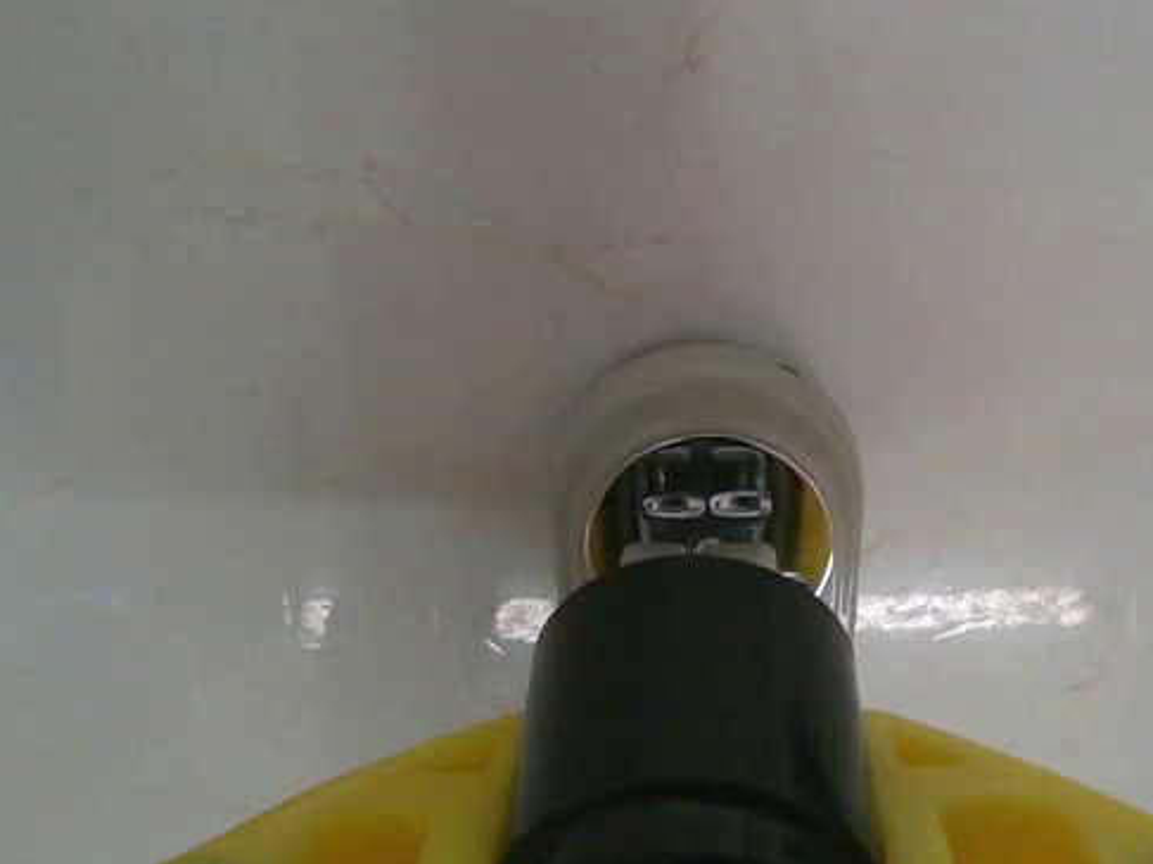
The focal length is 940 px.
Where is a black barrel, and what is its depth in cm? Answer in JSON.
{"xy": [689, 808], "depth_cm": 5.6}
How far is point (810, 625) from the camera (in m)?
0.070
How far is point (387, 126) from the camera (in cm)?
9.7
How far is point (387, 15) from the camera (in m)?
0.093
